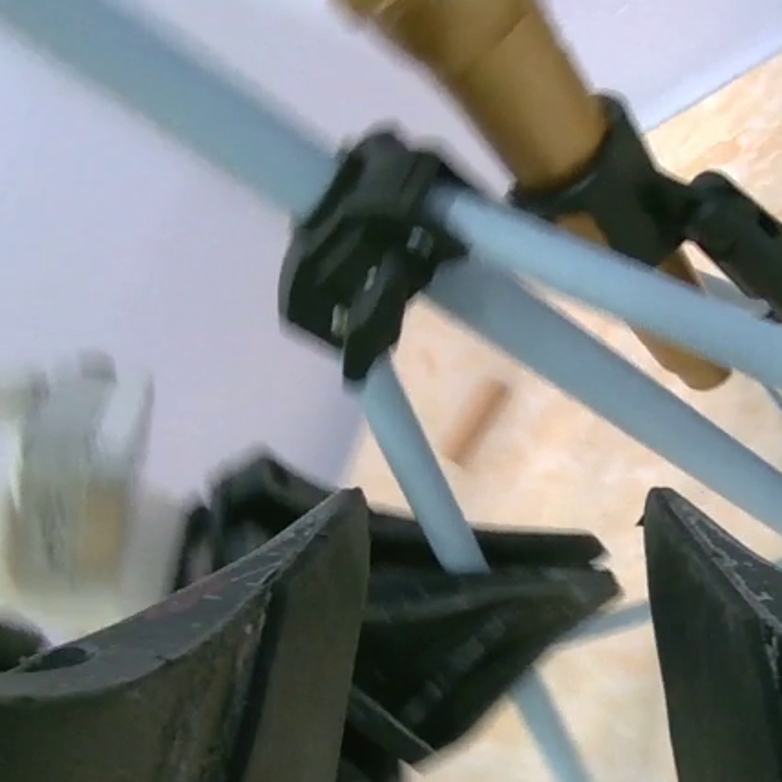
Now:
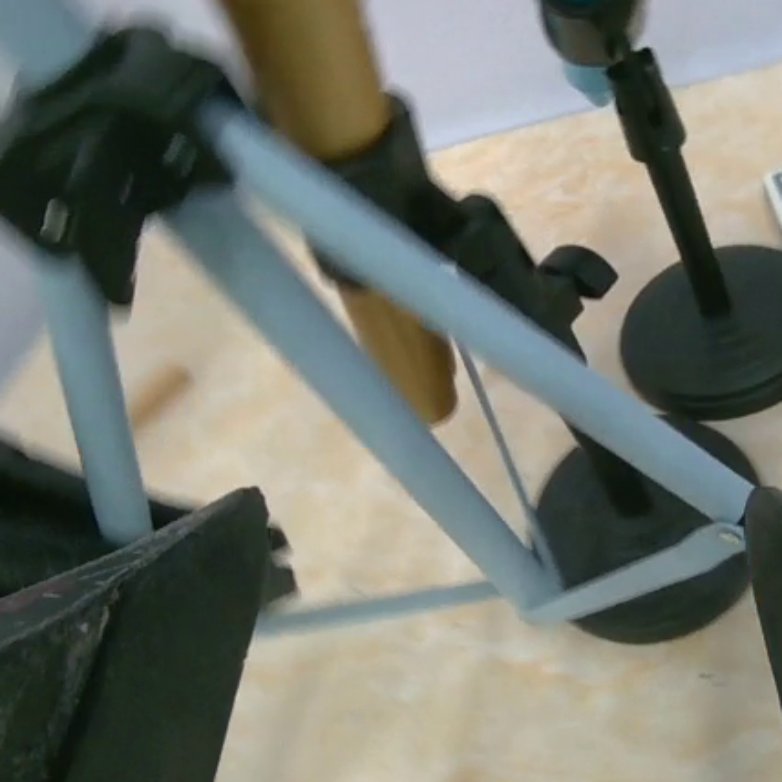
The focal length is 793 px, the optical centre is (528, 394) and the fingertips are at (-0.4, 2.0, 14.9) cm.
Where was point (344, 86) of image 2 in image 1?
[554, 114]
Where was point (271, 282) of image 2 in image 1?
[518, 318]
